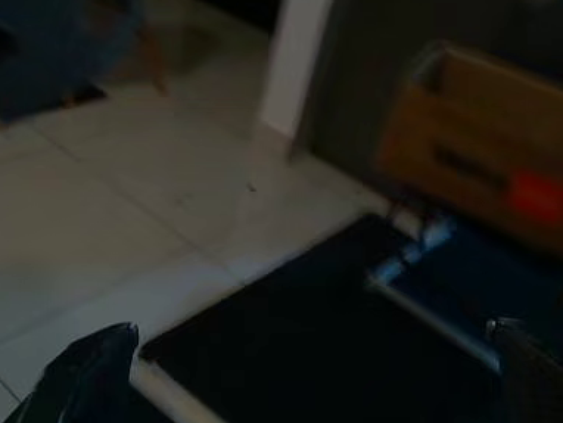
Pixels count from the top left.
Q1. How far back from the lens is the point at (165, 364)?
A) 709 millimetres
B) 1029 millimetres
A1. B) 1029 millimetres

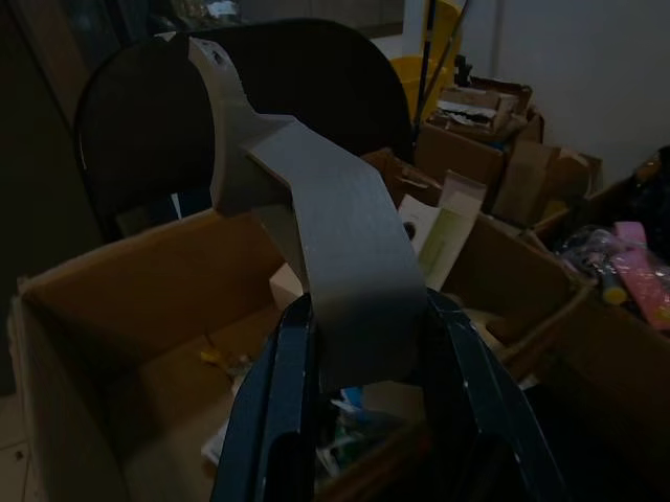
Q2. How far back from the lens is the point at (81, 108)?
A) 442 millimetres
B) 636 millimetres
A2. A) 442 millimetres

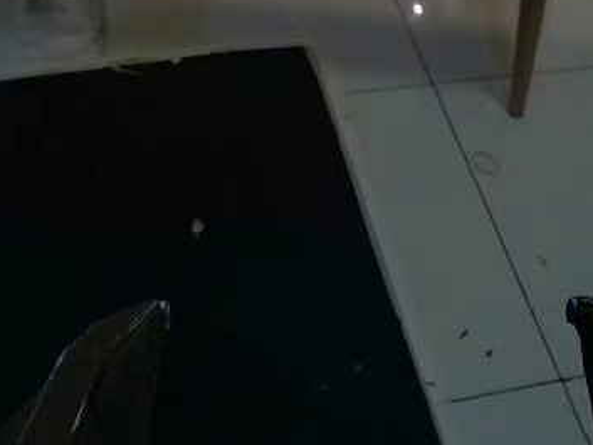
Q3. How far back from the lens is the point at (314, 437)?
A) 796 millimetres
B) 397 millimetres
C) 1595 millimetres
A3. A) 796 millimetres

